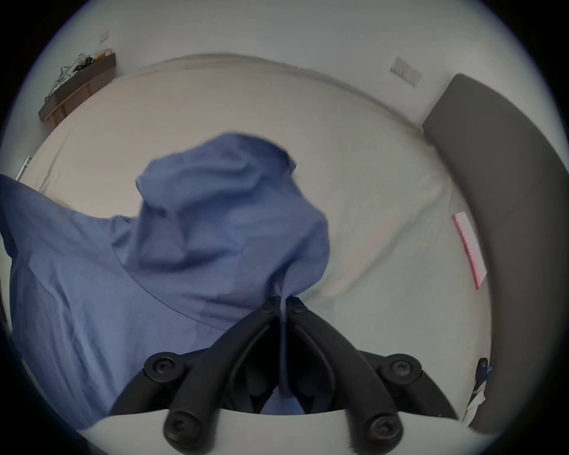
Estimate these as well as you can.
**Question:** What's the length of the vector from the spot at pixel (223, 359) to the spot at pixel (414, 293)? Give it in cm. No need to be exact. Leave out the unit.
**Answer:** 22

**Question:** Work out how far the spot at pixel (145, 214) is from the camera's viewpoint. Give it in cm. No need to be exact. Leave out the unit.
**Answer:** 12

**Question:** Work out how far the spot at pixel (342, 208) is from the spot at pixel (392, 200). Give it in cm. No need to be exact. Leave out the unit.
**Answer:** 11

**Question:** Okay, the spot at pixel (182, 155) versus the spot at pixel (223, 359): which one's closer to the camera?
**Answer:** spot at pixel (223, 359)

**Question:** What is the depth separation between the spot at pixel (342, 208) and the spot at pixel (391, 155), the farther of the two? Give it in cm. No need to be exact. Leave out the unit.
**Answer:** 12

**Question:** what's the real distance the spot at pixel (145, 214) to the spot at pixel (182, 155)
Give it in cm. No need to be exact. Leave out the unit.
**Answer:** 7

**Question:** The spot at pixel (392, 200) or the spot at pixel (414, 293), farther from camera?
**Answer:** spot at pixel (392, 200)

